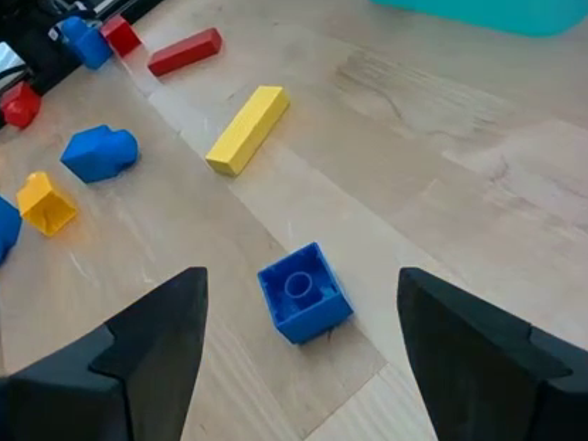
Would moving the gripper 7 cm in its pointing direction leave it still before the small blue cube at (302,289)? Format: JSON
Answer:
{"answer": true}
